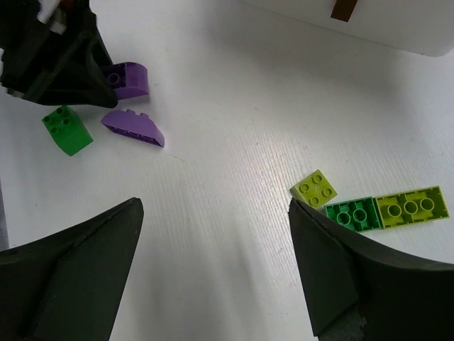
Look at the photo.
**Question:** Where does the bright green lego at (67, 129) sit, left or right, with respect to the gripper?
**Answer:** left

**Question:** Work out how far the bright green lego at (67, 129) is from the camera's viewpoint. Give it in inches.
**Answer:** 11.9

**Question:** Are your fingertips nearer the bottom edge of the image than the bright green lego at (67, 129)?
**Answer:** yes

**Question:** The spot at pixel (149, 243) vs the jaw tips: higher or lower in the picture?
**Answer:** lower

